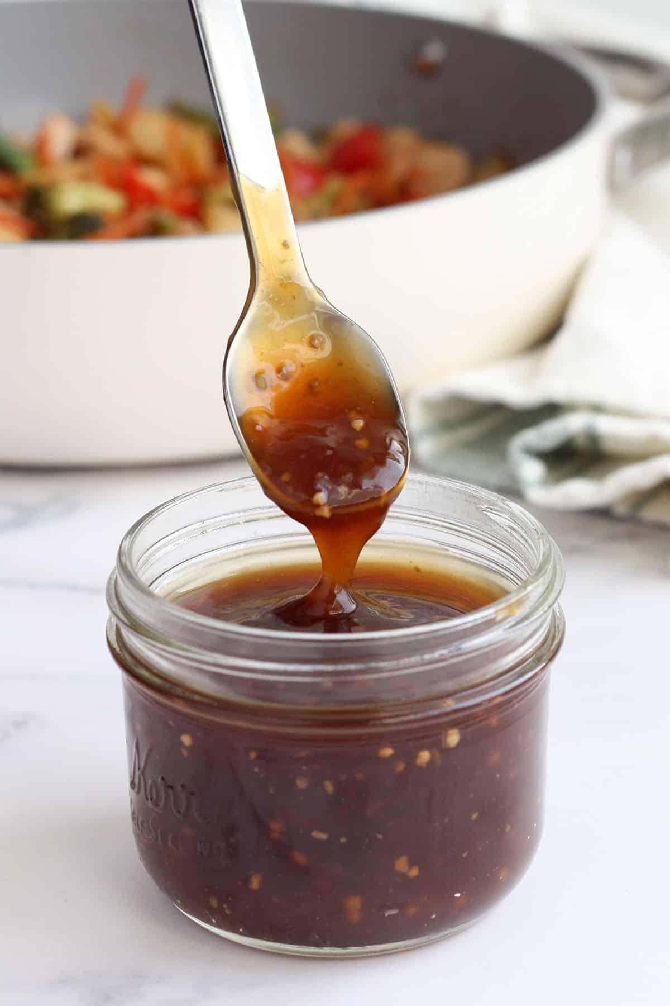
the sauce on spoon @ x=314, y=414 span across: 1.3 inches
width of the brown sauce in jar @ x=336, y=791: 3.0 inches
the glass jar @ x=336, y=729 width: 3.4 inches
distance from camera to the brown sauce in jar @ x=336, y=791: 15.6 inches
